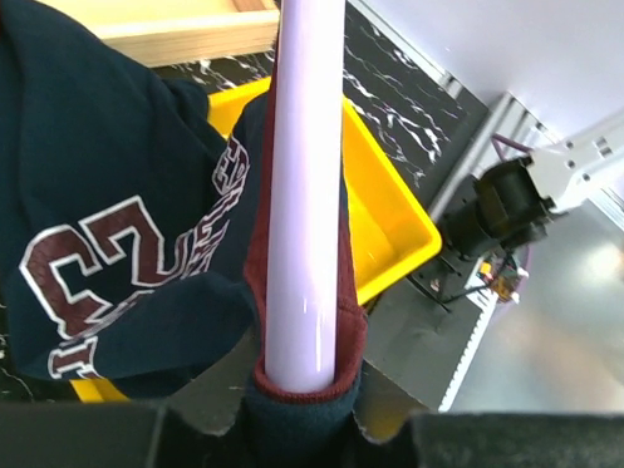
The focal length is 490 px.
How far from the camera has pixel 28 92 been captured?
0.360 metres

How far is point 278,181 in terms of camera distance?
88 mm

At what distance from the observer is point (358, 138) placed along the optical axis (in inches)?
21.46

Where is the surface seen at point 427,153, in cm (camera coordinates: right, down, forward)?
(15.5, -10.7, 66.2)

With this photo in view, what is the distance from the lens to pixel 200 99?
1.467 feet

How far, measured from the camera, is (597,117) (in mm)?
744

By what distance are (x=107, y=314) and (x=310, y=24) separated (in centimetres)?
30.2

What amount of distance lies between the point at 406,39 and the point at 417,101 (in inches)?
5.29

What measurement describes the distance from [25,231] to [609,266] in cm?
75.4

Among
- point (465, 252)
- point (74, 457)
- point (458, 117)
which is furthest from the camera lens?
point (458, 117)

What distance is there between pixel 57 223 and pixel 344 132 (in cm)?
31.7

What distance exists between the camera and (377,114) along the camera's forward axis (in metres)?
0.651

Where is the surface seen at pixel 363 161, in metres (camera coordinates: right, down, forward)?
(0.057, -0.080, 0.550)

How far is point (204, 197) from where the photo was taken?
410 mm

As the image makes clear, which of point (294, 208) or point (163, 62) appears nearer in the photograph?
point (294, 208)

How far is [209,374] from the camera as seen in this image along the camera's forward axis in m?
0.093

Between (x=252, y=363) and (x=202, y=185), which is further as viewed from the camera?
(x=202, y=185)
